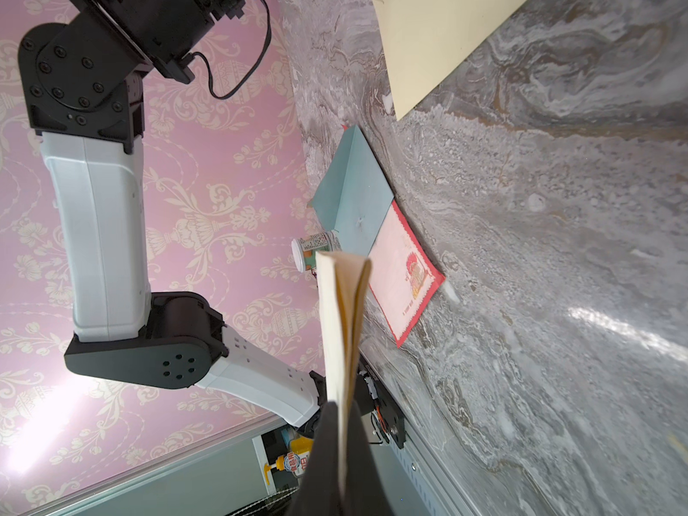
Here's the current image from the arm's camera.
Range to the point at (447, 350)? It's about 29.5 centimeters away.
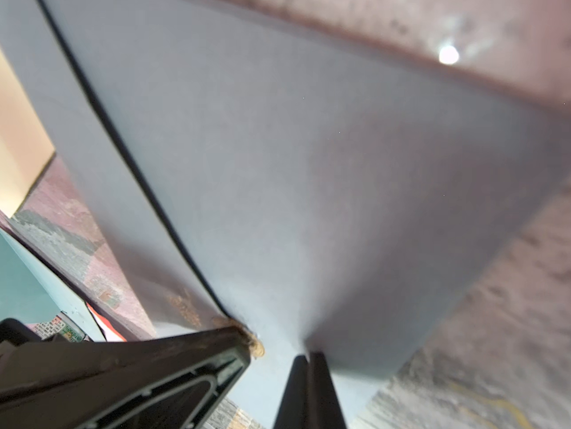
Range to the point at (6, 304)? It's about 35.3 centimeters away.
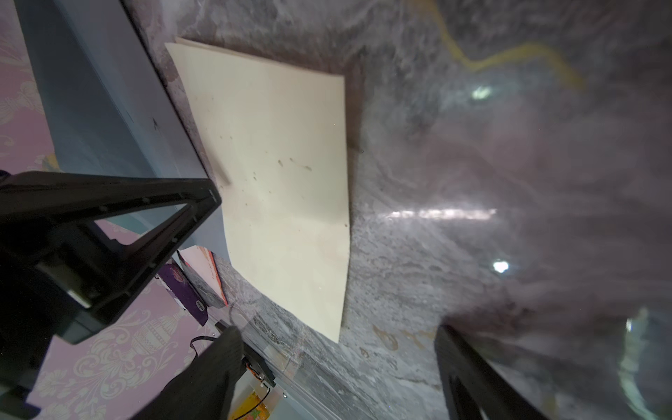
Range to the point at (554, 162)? It's about 5.0 centimeters away.
